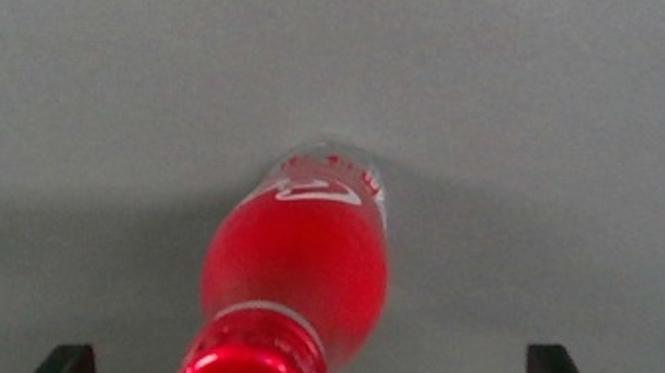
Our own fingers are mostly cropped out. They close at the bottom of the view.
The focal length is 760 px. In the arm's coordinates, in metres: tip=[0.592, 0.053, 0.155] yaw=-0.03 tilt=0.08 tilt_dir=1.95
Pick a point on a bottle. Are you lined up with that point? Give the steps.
Bottle: pixel (291, 305)
Where the gripper would land: (302, 361)
Error right in the image ≈ -0.003 m
Error up in the image ≈ 0.009 m
Image right, in the arm's axes = (cos(yaw), sin(yaw)) = (cos(-0.03), sin(-0.03)) = (1.000, -0.030)
Image up, in the arm's axes = (-sin(yaw), cos(yaw)) = (0.030, 1.000)
Move = error right × image right + error up × image up = -0.003 × (1.000, -0.030) + 0.009 × (0.030, 1.000) = (-0.003, 0.009) m
Goal = tip + move = (0.592, 0.053) + (-0.003, 0.009) = (0.589, 0.062) m
Length of the move = √((-0.003)² + 0.009²) = 0.009 m
Lined up (within 0.02 m)? 0.009 < 0.02, so yes
